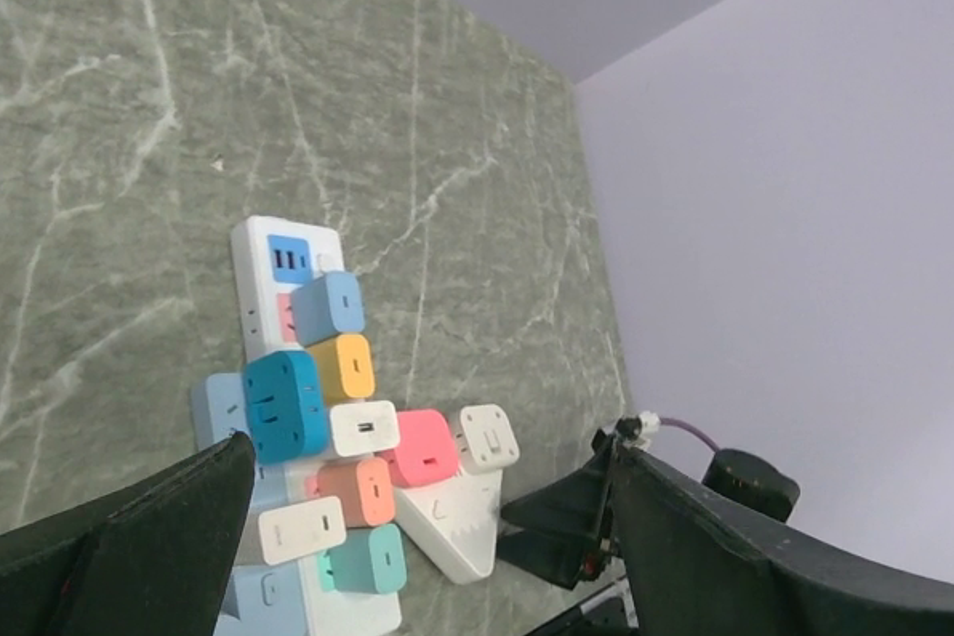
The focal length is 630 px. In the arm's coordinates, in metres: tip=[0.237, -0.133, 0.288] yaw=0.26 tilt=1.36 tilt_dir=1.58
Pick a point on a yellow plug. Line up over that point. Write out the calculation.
Yellow plug: pixel (341, 356)
Going straight down, the gripper lands at: (43, 535)
Gap right in the picture ~ 0.122 m
Gap up in the picture ~ 0.121 m
Picture right, in the arm's axes = (cos(yaw), sin(yaw)) = (cos(0.26), sin(0.26)) = (0.966, 0.257)
Picture up, in the arm's axes = (-sin(yaw), cos(yaw)) = (-0.257, 0.966)
Move = gap right * picture right + gap up * picture up = 0.122 * (0.966, 0.257) + 0.121 * (-0.257, 0.966) = (0.087, 0.148) m
Target = tip + move = (0.237, -0.133) + (0.087, 0.148) = (0.324, 0.015) m
Length of the move = sqrt(0.087**2 + 0.148**2) = 0.172 m
Lined up already (within 0.02 m)? 0.172 >= 0.02, so no
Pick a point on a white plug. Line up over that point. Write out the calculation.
White plug: pixel (282, 535)
Going straight down, the gripper lands at: (43, 535)
Gap right in the picture ~ 0.088 m
Gap up in the picture ~ 0.004 m
Picture right, in the arm's axes = (cos(yaw), sin(yaw)) = (cos(0.26), sin(0.26)) = (0.966, 0.257)
Picture up, in the arm's axes = (-sin(yaw), cos(yaw)) = (-0.257, 0.966)
Move = gap right * picture right + gap up * picture up = 0.088 * (0.966, 0.257) + 0.004 * (-0.257, 0.966) = (0.084, 0.026) m
Target = tip + move = (0.237, -0.133) + (0.084, 0.026) = (0.321, -0.107) m
Length of the move = sqrt(0.084**2 + 0.026**2) = 0.088 m
Lined up already (within 0.02 m)? 0.088 >= 0.02, so no
